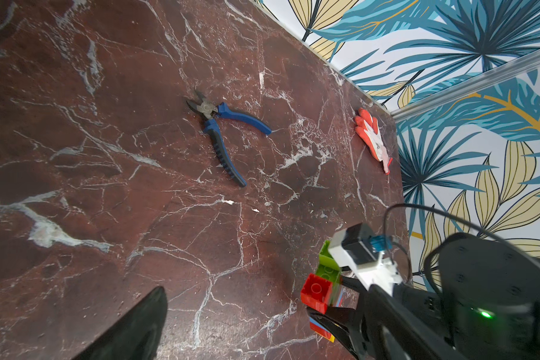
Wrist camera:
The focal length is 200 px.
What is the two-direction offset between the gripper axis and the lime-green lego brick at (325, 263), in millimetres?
88 millimeters right, then 152 millimeters down.

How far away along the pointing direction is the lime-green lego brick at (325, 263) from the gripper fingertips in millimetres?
153 millimeters.

